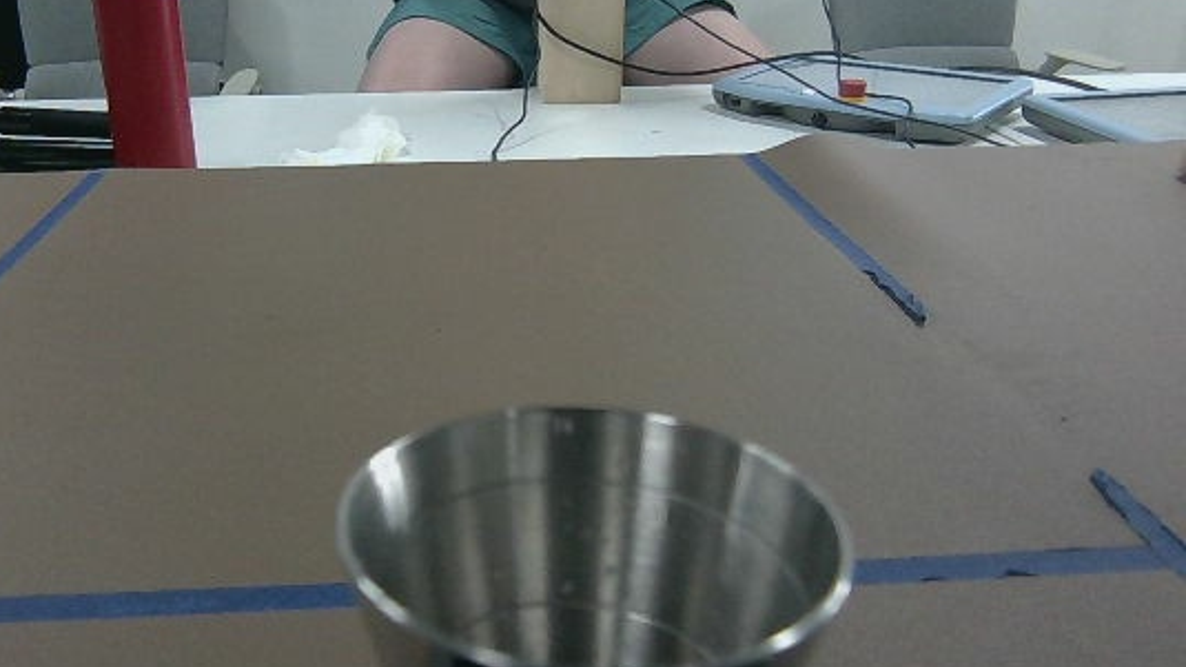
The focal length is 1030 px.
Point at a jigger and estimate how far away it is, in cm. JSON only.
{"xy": [597, 588], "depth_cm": 22.9}
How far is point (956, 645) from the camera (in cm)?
24.9
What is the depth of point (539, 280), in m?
0.469
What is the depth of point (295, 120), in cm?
118.4
